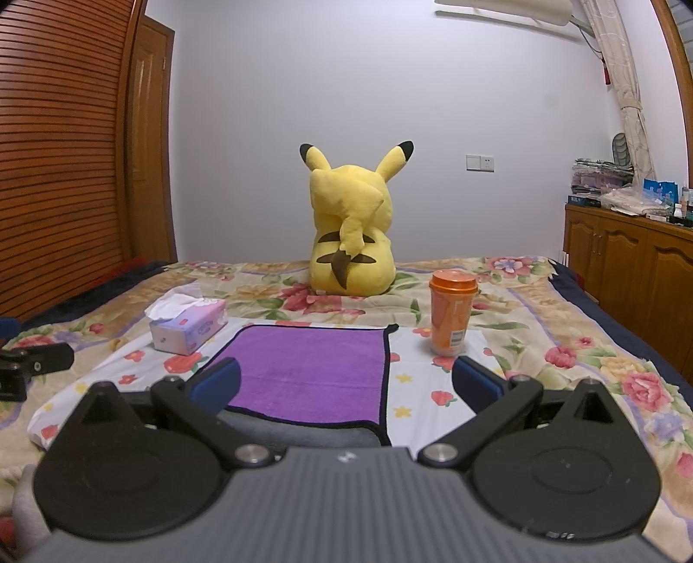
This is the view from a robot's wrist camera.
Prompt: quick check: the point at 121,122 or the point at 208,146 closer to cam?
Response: the point at 121,122

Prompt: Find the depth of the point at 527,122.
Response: around 4.9 ft

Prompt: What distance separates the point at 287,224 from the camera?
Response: around 6.1 ft

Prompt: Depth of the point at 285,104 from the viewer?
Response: around 5.4 ft

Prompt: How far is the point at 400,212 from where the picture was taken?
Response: around 5.8 ft

